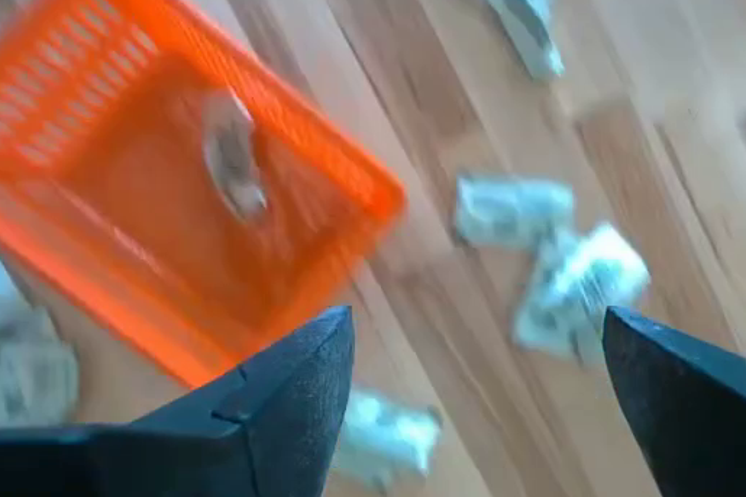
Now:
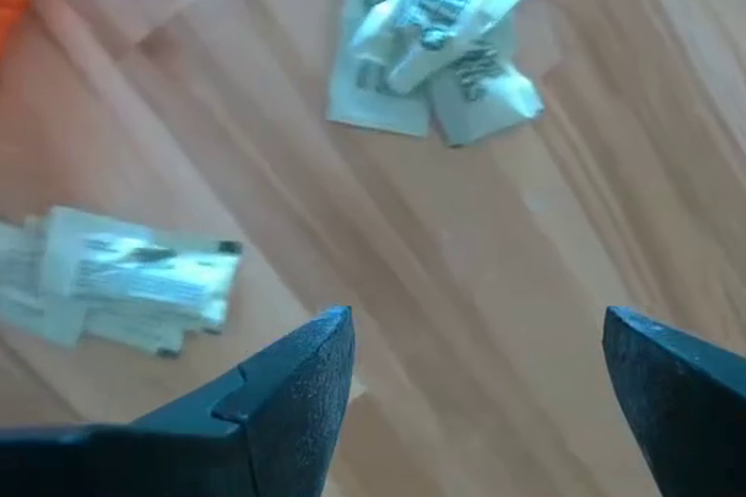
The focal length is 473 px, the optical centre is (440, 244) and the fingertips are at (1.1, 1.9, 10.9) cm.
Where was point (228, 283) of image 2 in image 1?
[432, 446]
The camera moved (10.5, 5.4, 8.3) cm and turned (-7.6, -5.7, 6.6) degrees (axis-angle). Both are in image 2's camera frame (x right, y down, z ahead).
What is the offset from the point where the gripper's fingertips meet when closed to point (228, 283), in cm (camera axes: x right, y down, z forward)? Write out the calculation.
Same point in image 1: (432, 446)
Lens distortion: small
Without the rotation = (432, 446) rotated by (7.6, 5.7, -6.6) degrees = (497, 373)
Parallax in x = 497 - 228 = 269 px
Pixels from centre = 497 - 440 = 57 px
Depth = (focal length × move right - pixels from centre × move ahead) / parallax = (473 × 10.5 - 57 × 8.3) / 269 = (4966.5 - 473.1) / 269 = 4493.4 / 269 = 16.7 cm
Right of the camera = (x - centre x) × depth / focal length = (228 - 440) × 16.7 / 473 = -7.5 cm
Down from the camera = (y - centre y) × depth / focal length = (283 - 244) × 16.7 / 473 = 1.4 cm
Offset = (right, down, depth) - fingertips = (-7.5, 1.4, 16.7) - (1.1, 1.9, 10.9) = (-8.6, -0.5, 5.8) cm
Is that point where the fingertips would close? no
